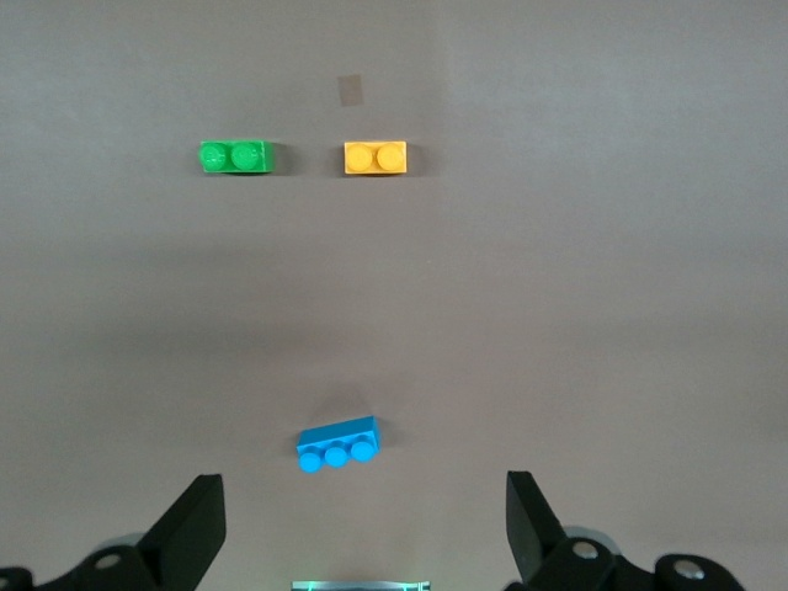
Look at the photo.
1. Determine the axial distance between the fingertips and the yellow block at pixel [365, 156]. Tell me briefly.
327 millimeters from the fingertips.
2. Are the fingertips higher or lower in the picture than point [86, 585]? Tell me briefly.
The fingertips are higher in the picture.
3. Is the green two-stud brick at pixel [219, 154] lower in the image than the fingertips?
No.
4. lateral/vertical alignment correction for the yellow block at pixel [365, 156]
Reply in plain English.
23 millimeters to the left and 177 millimeters up, then it's aligned.
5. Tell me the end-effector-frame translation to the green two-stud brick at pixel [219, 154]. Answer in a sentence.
Measured from the fingertips in the gripper frame, the green two-stud brick at pixel [219, 154] lies 164 millimeters to the left, 178 millimeters up and 314 millimeters forward.
